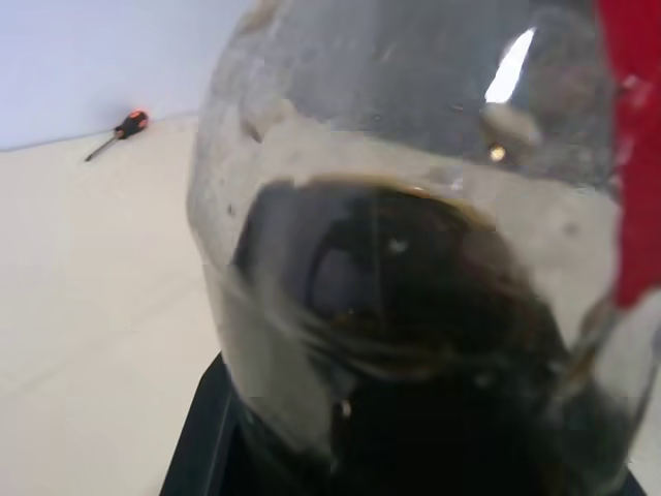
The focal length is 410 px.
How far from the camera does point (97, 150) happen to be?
55.7 centimetres

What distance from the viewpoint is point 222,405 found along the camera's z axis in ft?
0.220

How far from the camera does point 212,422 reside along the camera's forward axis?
0.066 m

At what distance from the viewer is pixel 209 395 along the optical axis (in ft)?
0.233

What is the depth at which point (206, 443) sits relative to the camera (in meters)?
0.064
